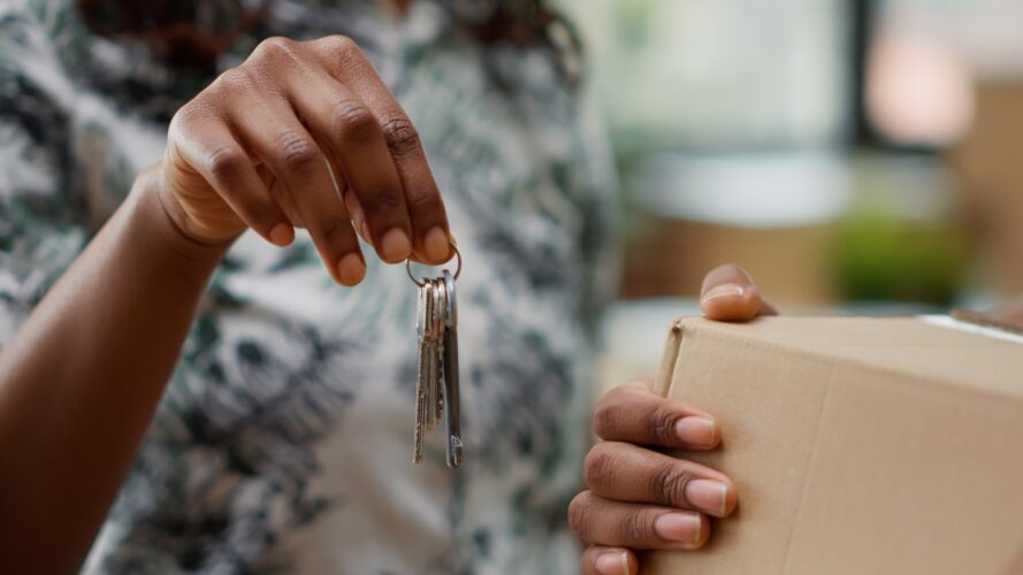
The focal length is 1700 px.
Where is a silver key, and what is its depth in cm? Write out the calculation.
Pixel: (437, 362)
Opposite edges: (449, 466), (453, 247)
Size in the image = √((453 − 449)² + (466 − 247)²) = 219 px
Physical size ≈ 7.3 cm
Depth = focal length × physical size / size in the image = 1700 × 7.3 / 219 = 56.7 cm
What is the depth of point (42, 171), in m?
0.69
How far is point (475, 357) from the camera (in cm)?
79.9
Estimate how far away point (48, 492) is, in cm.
63.8
